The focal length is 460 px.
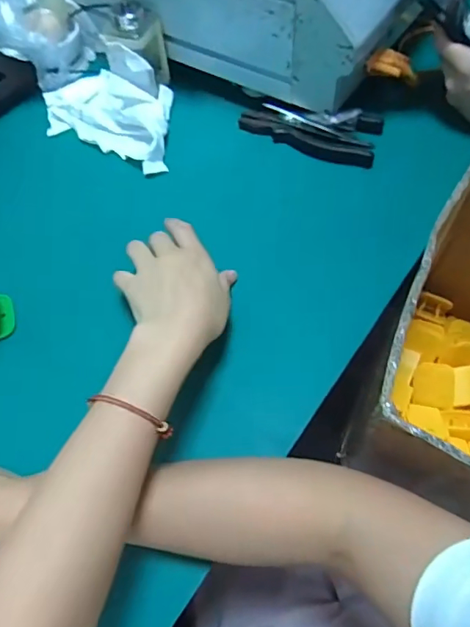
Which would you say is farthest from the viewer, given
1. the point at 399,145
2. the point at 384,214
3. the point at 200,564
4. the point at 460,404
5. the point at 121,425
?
the point at 460,404

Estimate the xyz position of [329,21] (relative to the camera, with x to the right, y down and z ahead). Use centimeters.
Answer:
(8.3, -25.7, 40.9)

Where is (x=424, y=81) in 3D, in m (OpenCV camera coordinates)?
(0.214, -0.262, 0.522)

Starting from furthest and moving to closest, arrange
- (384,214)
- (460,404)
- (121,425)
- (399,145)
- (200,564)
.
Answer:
(460,404) > (399,145) > (384,214) > (200,564) > (121,425)

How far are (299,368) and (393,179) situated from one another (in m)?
0.223

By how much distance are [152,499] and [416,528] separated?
0.156 m

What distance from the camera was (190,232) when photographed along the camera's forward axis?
0.392 m

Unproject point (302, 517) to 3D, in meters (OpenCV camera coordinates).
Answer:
(0.041, 0.124, 0.282)

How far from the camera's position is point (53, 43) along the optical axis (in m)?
0.547

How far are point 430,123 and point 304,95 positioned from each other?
0.147m

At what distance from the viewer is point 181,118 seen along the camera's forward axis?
0.542 meters

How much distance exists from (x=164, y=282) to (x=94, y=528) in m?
0.180

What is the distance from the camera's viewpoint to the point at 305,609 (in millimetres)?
444

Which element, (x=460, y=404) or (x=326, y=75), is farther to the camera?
(x=460, y=404)

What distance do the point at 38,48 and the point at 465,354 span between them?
24.75 inches

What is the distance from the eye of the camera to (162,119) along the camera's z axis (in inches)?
20.92

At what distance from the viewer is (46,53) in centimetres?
54.2

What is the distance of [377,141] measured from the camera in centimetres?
50.8

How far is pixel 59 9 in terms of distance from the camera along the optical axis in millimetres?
565

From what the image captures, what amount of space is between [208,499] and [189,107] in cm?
44.7

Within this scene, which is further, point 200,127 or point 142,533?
point 200,127

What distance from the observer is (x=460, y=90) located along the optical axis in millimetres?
469

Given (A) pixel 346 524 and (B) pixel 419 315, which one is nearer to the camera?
(A) pixel 346 524
